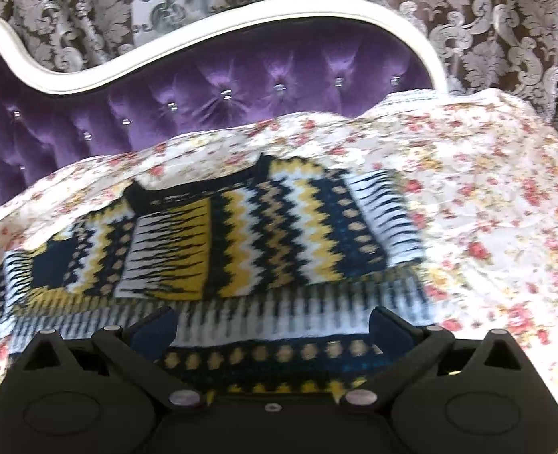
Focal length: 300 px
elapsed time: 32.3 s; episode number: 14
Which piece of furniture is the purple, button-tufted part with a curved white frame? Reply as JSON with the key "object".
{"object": "headboard"}
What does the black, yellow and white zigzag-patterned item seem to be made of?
knitted or woven fabric
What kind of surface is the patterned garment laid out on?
a bed
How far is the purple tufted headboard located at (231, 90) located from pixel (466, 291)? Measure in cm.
42.0 centimeters
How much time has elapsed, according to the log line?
The elapsed time is 32.3 s.
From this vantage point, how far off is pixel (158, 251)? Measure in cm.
26.3 centimeters
